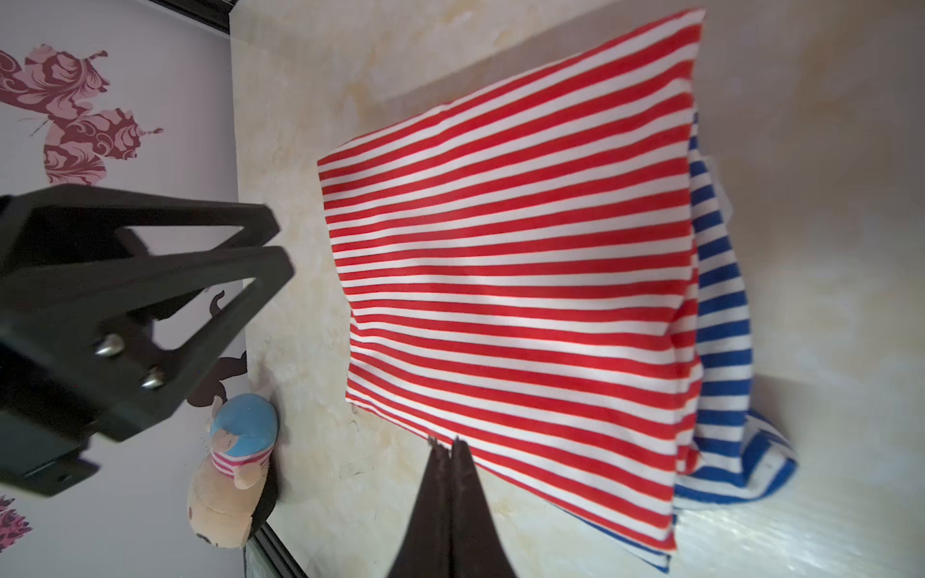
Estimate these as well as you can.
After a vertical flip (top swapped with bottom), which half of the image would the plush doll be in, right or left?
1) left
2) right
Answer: 1
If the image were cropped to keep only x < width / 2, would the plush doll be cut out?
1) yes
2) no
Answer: 2
